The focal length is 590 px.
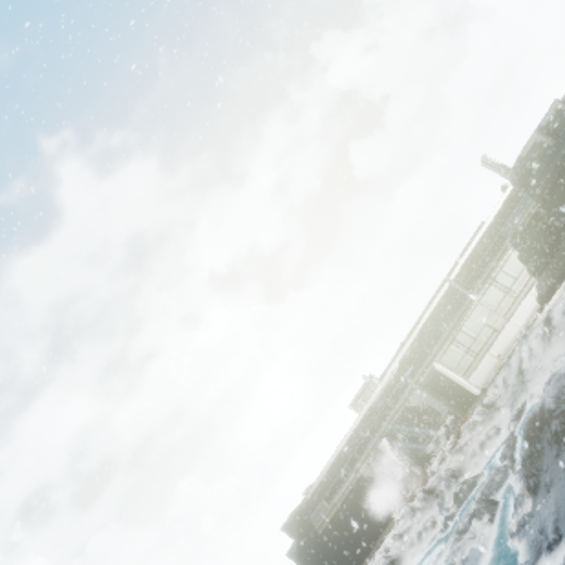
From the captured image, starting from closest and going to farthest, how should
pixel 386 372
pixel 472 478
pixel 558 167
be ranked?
pixel 472 478 → pixel 558 167 → pixel 386 372

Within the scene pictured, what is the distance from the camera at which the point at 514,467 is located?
19.8 m

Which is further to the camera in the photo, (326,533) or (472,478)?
(326,533)

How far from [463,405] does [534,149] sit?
1379 cm

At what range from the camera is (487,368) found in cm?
2956

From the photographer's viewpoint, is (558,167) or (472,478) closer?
(472,478)

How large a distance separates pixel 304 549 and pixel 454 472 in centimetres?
1210

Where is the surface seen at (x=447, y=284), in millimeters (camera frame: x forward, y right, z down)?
(33118, 9410, 137)

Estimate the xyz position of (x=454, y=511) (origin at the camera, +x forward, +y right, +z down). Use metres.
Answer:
(23.80, 7.09, 9.37)

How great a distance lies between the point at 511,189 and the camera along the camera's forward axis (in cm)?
3192

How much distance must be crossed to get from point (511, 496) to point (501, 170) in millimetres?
22646

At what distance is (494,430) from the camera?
24904 millimetres

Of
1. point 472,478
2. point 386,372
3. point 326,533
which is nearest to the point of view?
point 472,478

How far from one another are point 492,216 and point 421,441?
52.6 feet

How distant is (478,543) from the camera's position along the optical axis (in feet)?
58.8

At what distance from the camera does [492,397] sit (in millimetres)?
27894

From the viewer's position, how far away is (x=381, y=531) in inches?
1240

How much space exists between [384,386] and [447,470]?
8.41 metres

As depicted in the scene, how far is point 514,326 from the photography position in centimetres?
2912

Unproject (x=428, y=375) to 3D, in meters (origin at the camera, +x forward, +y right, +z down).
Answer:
(30.65, 7.76, 4.93)

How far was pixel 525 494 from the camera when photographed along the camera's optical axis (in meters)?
15.3

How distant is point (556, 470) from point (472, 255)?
770 inches
